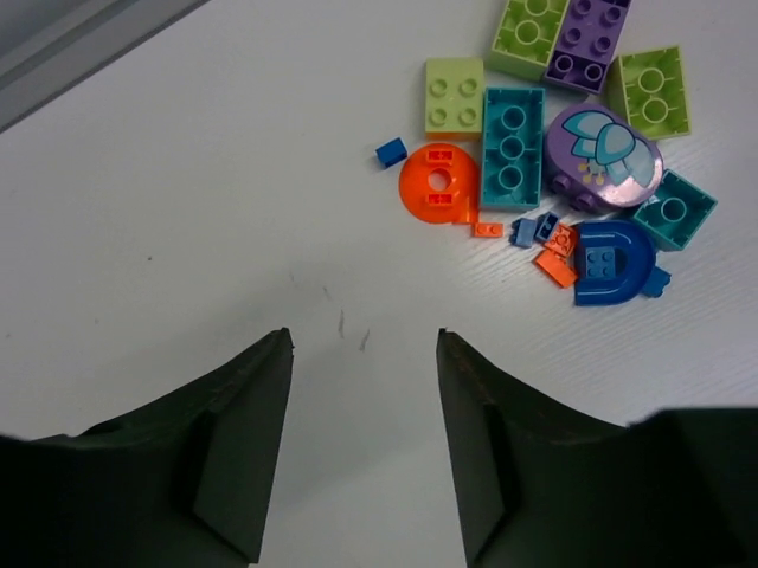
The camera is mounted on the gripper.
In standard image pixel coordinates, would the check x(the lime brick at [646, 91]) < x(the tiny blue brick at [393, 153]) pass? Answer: No
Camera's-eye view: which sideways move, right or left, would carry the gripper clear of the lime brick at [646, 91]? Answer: Left
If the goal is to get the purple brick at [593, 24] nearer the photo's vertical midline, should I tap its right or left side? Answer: Right
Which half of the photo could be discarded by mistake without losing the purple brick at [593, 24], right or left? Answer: Left
